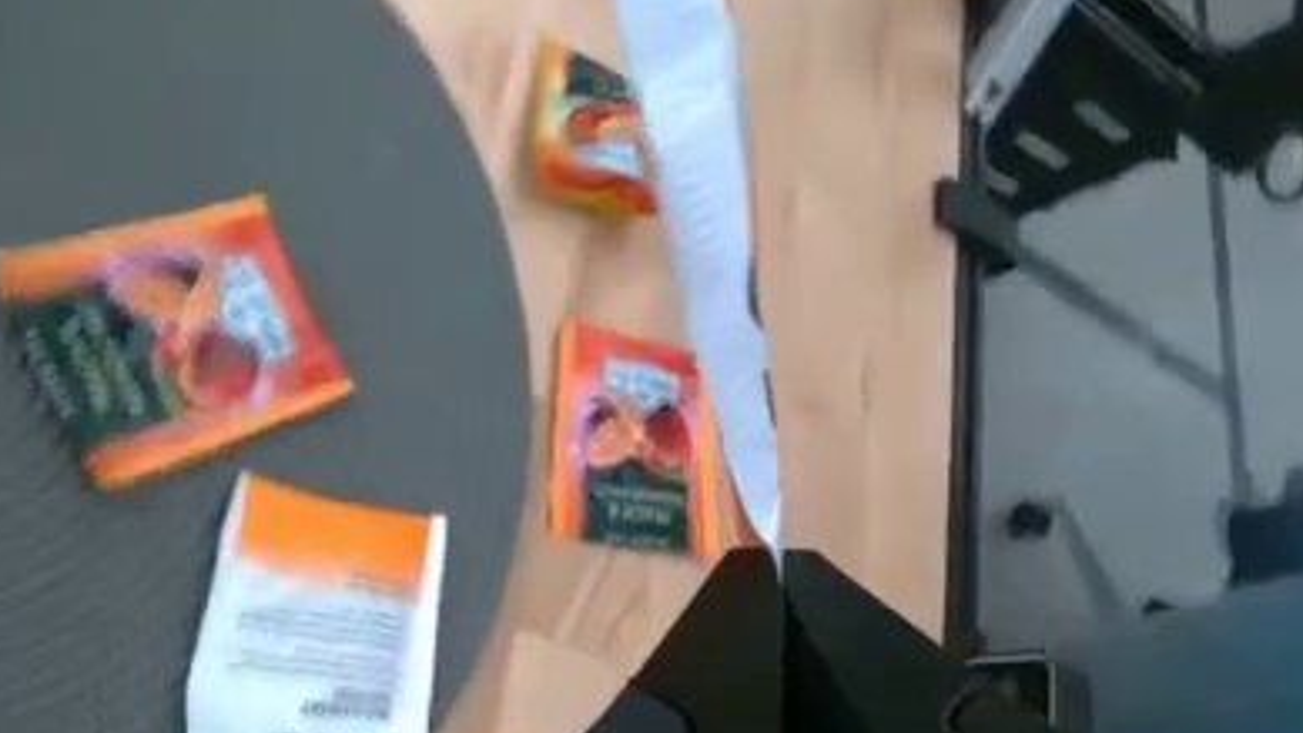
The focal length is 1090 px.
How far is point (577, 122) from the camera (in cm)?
39.5
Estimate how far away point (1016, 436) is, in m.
1.825
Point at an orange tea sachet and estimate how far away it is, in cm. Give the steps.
Position in the image: (175, 346)
Edges: (33, 381), (292, 277)
Apparent size = √((292 - 33)² + (381 - 277)²) = 279 px
Physical size ≈ 7.3 cm
Depth = focal length × physical size / apparent size = 1090 × 7.3 / 279 = 28.5 cm
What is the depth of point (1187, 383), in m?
2.233
